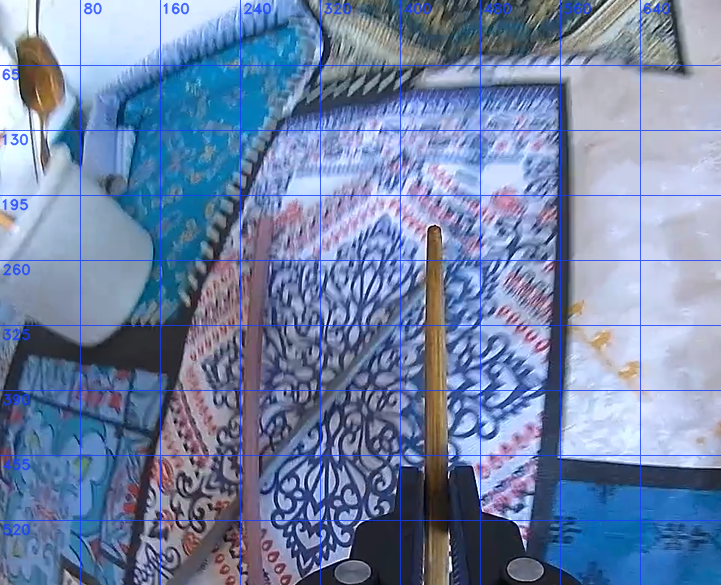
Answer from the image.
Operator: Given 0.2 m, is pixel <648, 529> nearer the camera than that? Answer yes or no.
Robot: yes
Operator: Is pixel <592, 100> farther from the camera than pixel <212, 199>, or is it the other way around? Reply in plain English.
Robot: Of the pair pixel <592, 100> and pixel <212, 199>, the one farther out is pixel <212, 199>.
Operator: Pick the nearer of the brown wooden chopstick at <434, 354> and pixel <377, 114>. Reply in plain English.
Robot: When the brown wooden chopstick at <434, 354> and pixel <377, 114> are compared by distance to the camera, the closer is the brown wooden chopstick at <434, 354>.
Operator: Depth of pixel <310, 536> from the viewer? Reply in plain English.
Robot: From where the picture was taken, pixel <310, 536> is about 0.145 m away.
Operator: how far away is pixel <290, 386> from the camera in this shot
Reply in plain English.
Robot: Seen from the camera, pixel <290, 386> lies at a depth of 0.178 m.
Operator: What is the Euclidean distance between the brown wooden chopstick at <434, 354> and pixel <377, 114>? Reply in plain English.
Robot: As the crow flies, the brown wooden chopstick at <434, 354> to pixel <377, 114> is 0.164 m.
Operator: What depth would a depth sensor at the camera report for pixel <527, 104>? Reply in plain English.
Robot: Pixel <527, 104> appears at a camera distance of 0.212 m.
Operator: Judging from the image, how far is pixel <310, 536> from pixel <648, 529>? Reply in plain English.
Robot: Straight-line distance, pixel <310, 536> to pixel <648, 529>: 0.115 m.
